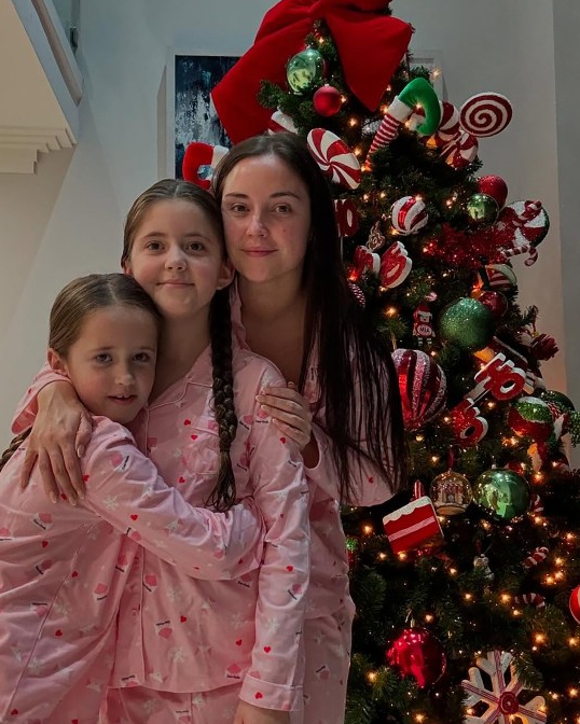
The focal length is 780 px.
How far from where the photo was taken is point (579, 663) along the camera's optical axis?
73.7 inches

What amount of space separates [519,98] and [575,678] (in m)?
2.13

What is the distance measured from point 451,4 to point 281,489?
2.65 m

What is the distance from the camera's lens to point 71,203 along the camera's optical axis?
2.93 m

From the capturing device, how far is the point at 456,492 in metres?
1.83

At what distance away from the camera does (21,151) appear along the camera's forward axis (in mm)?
2915

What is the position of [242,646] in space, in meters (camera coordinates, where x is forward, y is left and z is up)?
(1.06, 0.07, -0.39)

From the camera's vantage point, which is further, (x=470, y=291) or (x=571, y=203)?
(x=571, y=203)

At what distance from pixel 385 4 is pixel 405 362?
3.68 ft

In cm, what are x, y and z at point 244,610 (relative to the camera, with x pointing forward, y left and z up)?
(107, 6, -35)

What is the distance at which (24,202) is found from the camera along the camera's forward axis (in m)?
2.93

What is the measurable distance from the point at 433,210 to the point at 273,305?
94 centimetres

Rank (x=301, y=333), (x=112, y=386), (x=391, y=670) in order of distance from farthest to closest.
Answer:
(x=391, y=670), (x=301, y=333), (x=112, y=386)

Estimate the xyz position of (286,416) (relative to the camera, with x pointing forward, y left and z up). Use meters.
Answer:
(1.12, 0.01, -0.08)

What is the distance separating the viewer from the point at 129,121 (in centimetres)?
301

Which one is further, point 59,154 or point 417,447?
point 59,154

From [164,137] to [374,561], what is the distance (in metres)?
1.84

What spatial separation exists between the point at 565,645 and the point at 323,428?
3.34ft

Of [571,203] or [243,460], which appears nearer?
[243,460]

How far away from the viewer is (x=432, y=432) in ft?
6.46

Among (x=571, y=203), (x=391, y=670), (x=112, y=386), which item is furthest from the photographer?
(x=571, y=203)

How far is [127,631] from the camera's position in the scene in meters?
1.07

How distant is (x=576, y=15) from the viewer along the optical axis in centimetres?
286
